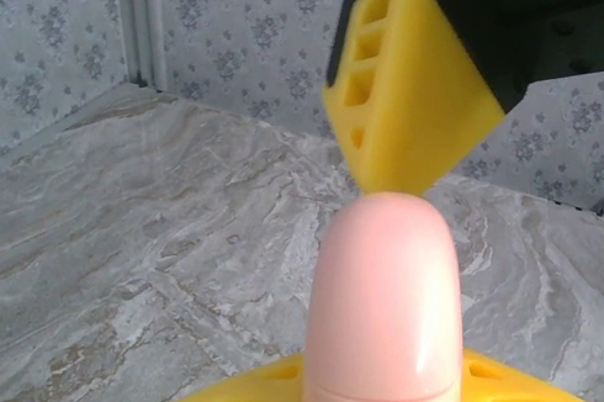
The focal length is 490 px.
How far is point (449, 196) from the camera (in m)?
0.61
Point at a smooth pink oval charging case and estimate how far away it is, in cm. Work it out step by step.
Pixel: (385, 348)
Opposite edges: (306, 343), (461, 343)
Apparent size = 461 − 306 = 155 px
Physical size ≈ 2.0 cm
Depth = focal length × physical size / apparent size = 490 × 2.0 / 155 = 6.3 cm
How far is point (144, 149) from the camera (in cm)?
57.8
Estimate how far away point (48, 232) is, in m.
0.45
